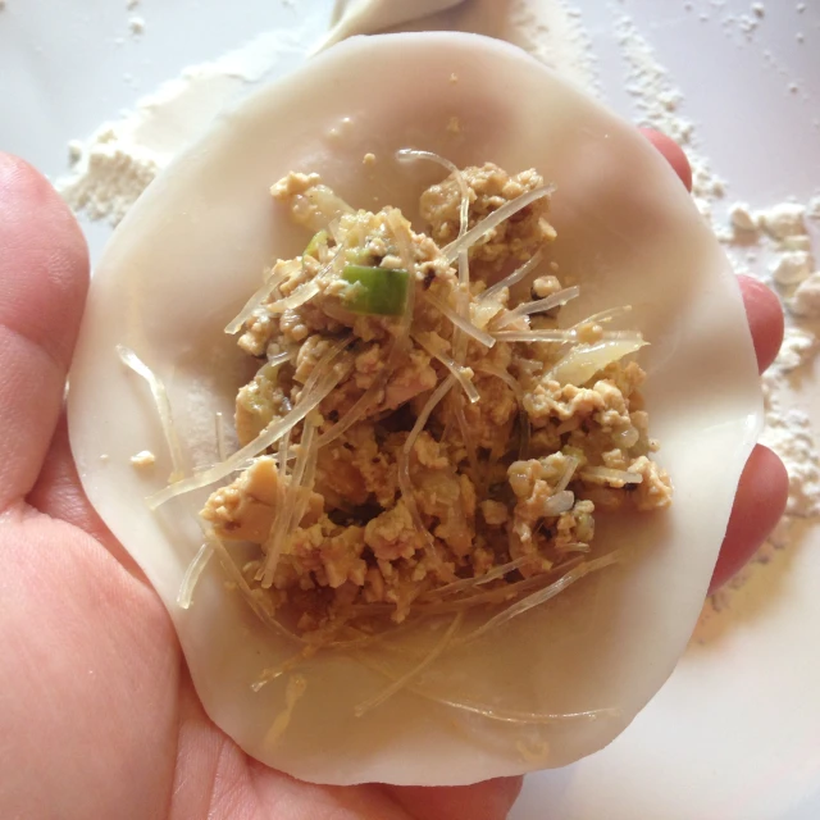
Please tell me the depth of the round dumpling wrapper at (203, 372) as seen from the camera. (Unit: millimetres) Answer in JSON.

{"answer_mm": 165}

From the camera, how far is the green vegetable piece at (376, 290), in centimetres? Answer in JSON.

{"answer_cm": 14.6}

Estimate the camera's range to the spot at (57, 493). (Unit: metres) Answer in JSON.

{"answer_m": 0.161}

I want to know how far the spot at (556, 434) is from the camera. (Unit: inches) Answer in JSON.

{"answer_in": 6.2}

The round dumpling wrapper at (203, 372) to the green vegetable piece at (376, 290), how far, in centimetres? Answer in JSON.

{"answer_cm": 3.1}

